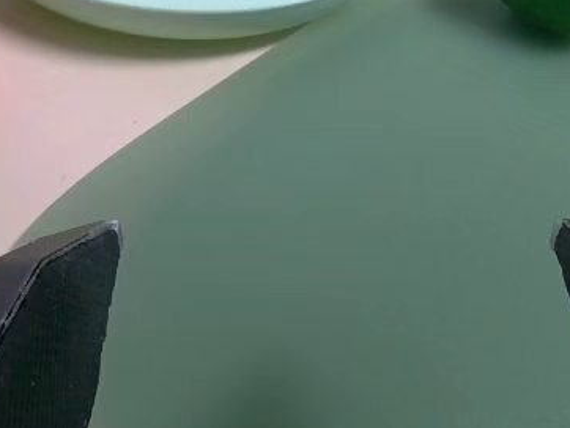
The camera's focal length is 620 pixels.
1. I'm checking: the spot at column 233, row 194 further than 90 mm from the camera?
Yep
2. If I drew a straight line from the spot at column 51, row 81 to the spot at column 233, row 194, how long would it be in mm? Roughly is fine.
87 mm
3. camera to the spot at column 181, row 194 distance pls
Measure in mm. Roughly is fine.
190 mm
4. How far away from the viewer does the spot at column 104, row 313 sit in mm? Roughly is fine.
93 mm
